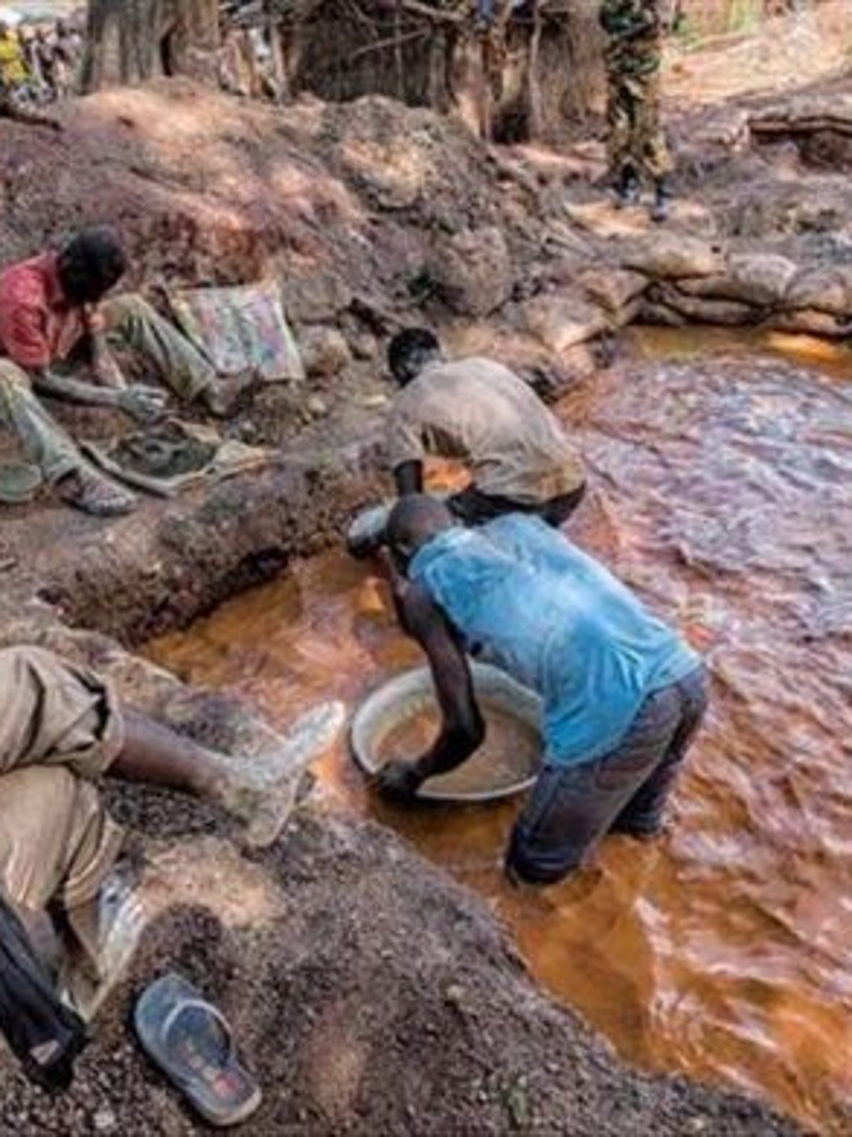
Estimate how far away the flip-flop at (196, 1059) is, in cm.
202.1
